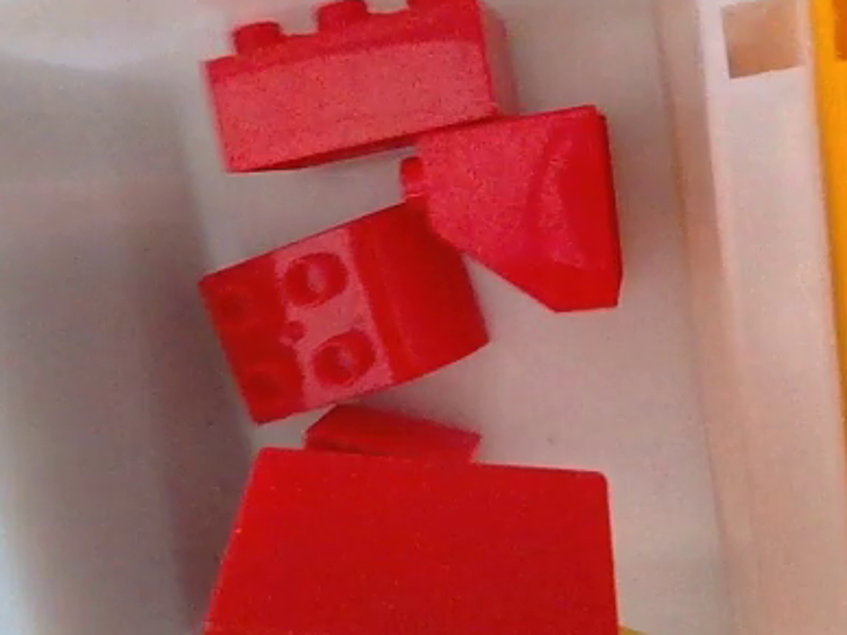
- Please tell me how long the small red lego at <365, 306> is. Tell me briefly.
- I'd put the small red lego at <365, 306> at 49mm.
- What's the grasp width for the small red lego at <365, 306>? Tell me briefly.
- 30mm or so.
